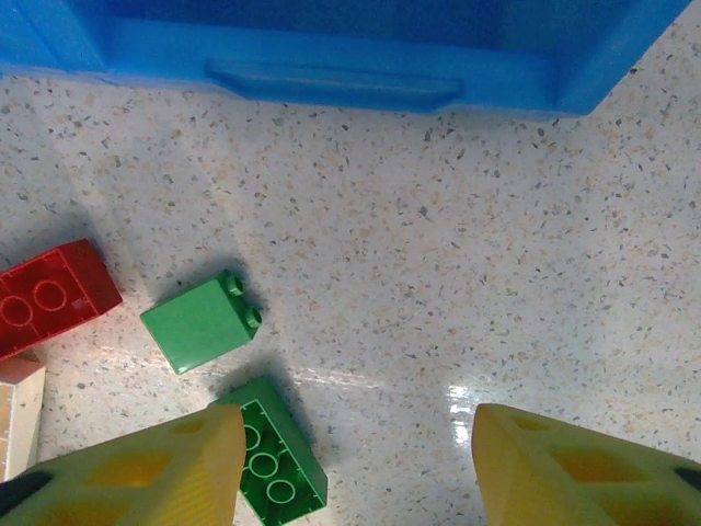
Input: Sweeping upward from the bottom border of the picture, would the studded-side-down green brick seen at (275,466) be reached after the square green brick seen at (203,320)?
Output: No.
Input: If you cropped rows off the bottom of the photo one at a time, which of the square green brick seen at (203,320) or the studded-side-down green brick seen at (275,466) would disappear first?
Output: The studded-side-down green brick.
